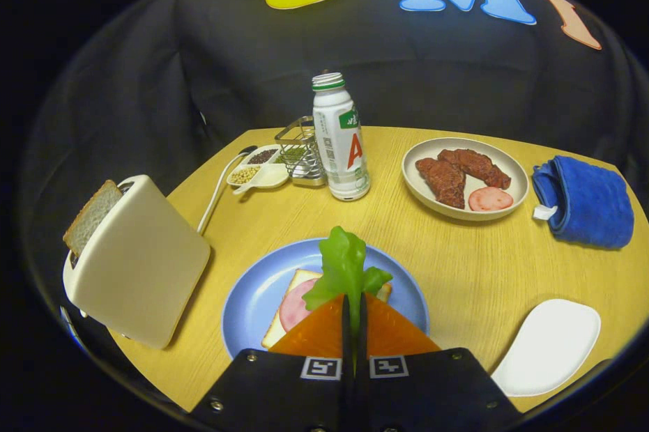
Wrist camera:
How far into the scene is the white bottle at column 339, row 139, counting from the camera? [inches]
10.7 in, roughly.
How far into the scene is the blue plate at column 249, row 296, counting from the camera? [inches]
8.4 in, roughly.
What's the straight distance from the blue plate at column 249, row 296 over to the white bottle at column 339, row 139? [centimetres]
About 23.6 cm, straight-line.
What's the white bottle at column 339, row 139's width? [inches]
I'd say 2.2 in.
